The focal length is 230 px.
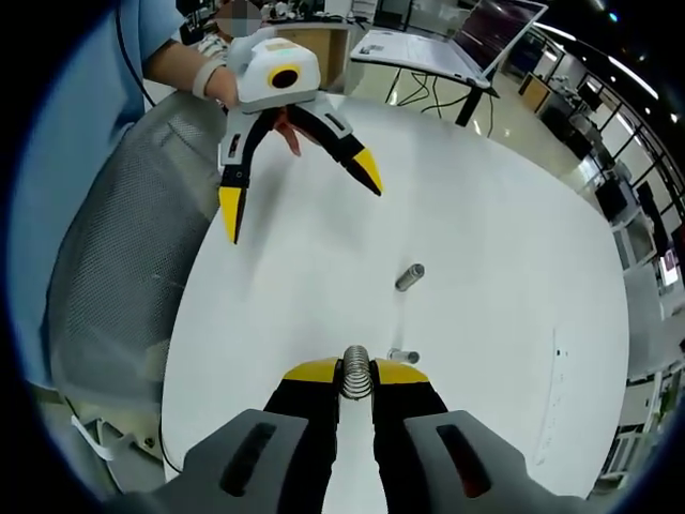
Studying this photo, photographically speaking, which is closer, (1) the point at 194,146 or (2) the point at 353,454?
(2) the point at 353,454

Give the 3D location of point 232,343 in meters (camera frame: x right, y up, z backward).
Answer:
(-0.133, -0.090, -0.217)

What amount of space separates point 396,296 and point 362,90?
92.39 inches

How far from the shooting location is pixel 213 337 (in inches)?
8.51

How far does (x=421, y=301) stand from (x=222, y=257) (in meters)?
0.25

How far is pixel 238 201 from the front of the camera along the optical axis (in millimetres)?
172

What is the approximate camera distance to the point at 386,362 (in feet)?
0.35

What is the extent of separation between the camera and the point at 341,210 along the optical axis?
295 mm

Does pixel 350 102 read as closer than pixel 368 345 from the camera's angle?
No

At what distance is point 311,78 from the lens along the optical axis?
0.494 feet

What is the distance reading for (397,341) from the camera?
0.24m

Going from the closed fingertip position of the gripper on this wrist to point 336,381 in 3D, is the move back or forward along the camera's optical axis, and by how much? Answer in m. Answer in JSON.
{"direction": "back", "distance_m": 0.035}

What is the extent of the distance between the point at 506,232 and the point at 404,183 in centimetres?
19.4

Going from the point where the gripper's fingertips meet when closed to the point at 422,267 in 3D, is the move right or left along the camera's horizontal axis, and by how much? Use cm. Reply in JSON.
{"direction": "right", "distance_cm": 6.4}

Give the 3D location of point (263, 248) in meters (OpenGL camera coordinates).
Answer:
(-0.107, 0.016, -0.264)

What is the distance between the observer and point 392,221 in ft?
0.97

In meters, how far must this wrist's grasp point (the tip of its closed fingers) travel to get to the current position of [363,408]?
0.12

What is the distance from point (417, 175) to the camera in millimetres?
336

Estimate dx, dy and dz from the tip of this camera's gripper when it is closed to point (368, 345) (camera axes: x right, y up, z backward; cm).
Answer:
(1.4, -2.8, -10.8)

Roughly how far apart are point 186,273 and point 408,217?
33.2cm

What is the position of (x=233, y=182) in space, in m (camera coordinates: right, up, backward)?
(-0.102, 0.069, -0.170)

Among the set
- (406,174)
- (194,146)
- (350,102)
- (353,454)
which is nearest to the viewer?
(353,454)

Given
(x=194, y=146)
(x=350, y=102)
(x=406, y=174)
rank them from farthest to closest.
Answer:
1. (x=350, y=102)
2. (x=406, y=174)
3. (x=194, y=146)

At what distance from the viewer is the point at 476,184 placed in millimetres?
349

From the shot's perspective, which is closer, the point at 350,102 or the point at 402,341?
the point at 402,341

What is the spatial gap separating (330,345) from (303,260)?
0.10 metres

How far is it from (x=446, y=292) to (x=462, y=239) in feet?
0.29
